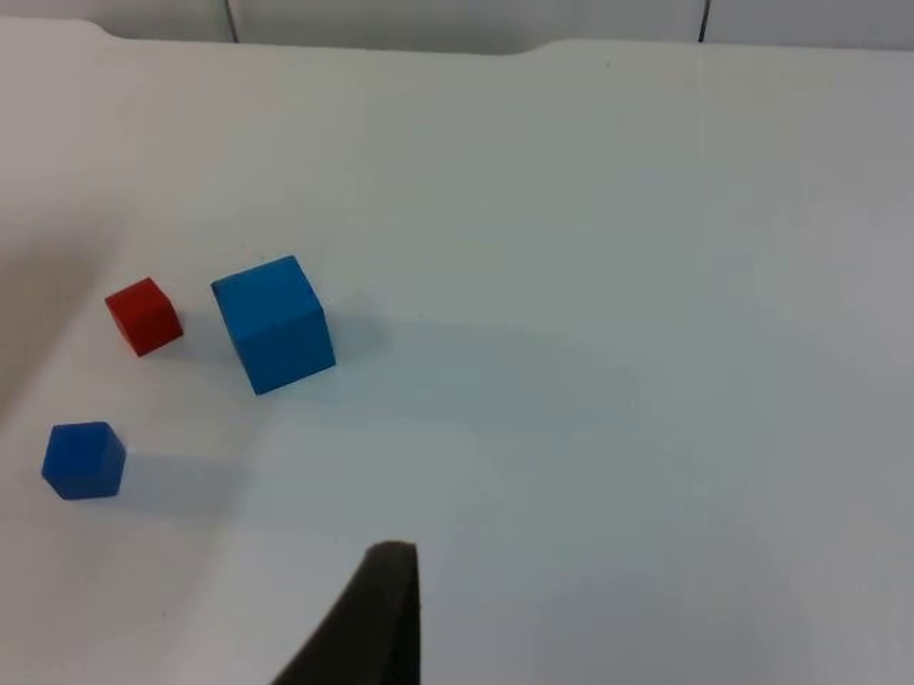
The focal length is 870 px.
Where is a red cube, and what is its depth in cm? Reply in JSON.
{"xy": [144, 316], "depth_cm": 50.0}
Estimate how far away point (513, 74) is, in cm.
69.4
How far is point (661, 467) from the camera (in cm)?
45.3
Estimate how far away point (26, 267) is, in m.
0.568
